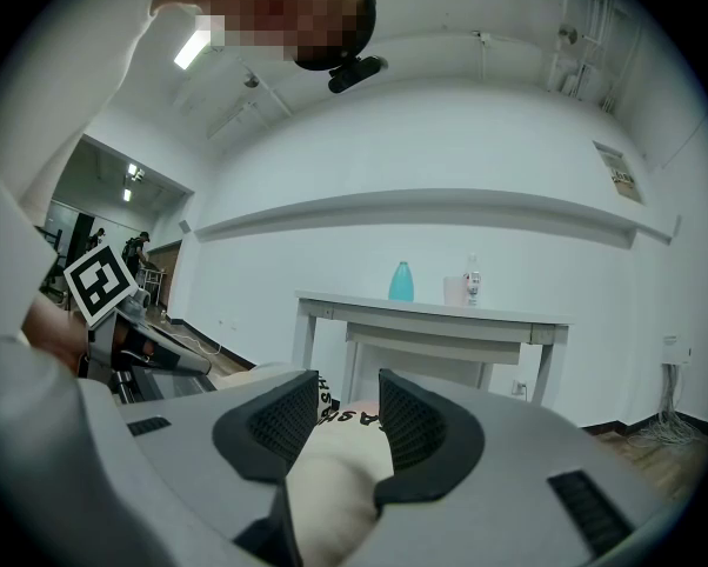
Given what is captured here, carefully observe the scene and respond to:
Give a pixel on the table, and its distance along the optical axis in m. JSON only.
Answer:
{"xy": [363, 302], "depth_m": 0.470}

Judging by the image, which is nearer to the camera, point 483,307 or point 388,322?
point 388,322

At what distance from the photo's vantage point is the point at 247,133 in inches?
84.79

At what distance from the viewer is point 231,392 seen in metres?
0.067

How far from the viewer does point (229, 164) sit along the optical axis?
2.125m

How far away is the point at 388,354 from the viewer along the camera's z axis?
1.010 metres

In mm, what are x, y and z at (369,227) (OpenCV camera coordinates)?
(112, -394, 1220)

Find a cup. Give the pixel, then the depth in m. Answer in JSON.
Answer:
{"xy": [454, 291], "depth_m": 0.493}

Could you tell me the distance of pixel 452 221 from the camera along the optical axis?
101.8 cm

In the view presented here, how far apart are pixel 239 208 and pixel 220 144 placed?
7.219ft

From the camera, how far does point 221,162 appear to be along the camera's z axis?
232.4cm

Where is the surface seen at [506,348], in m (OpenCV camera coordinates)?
(0.414, 0.176, 0.383)

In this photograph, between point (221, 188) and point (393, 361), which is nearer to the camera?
point (393, 361)

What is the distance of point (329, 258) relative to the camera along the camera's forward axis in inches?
50.72

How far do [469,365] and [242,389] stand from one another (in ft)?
3.575

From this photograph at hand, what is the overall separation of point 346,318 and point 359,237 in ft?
2.786

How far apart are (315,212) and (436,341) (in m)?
1.351

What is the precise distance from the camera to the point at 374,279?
1.136 metres

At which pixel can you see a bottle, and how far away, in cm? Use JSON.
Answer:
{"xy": [401, 280], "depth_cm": 54.9}

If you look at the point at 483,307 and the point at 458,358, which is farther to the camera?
the point at 483,307
